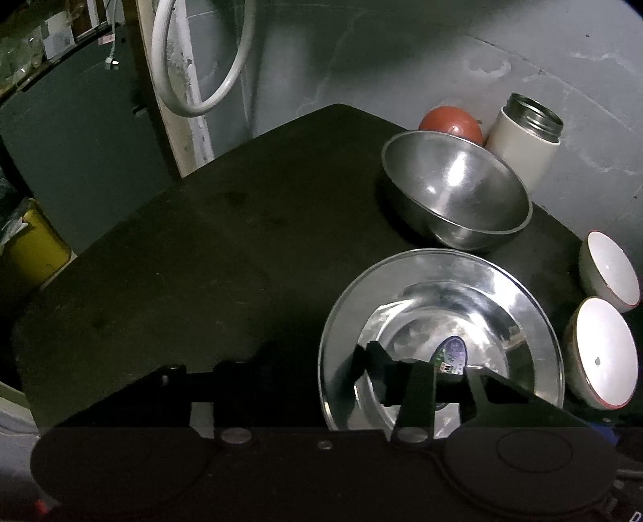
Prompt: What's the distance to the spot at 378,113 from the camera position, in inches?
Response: 13.6 inches.

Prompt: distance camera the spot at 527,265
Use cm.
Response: 21.5 centimeters.

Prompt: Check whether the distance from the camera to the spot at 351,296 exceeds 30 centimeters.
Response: No.

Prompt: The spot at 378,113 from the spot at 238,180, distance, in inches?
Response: 8.5 inches.

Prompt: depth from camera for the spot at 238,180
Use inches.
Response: 9.9 inches.

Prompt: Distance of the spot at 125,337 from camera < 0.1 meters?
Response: No.

